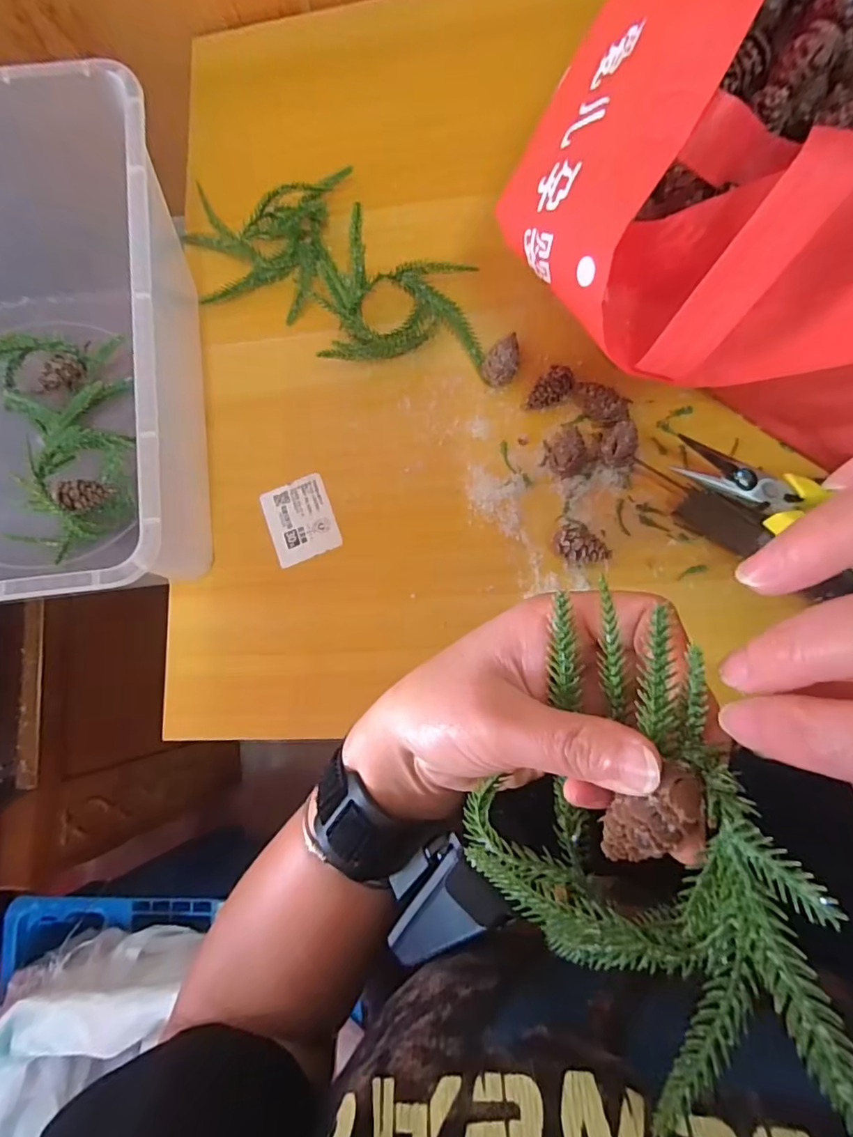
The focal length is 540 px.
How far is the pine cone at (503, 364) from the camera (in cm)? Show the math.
Endpoints: (501, 337), (501, 387)
True span ≈ 3.4 cm
Apparent span = 387 - 337 = 50 px
Distance from the camera = focal length × true span / apparent span = 540 × 3.4 / 50 = 36.7 cm
